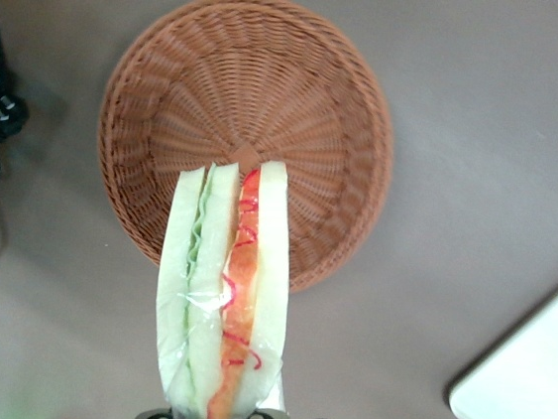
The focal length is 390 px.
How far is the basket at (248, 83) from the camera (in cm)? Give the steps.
Physical size ≈ 28.4 cm
Edges: (103, 107), (390, 166)
Apparent size = √((390 − 103)² + (166 − 107)²) = 293 px
Depth = focal length × physical size ÷ apparent size = 390 × 28.4 ÷ 293 = 37.8 cm
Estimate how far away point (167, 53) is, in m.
0.370
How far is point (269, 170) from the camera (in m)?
0.174
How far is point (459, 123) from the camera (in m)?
0.395
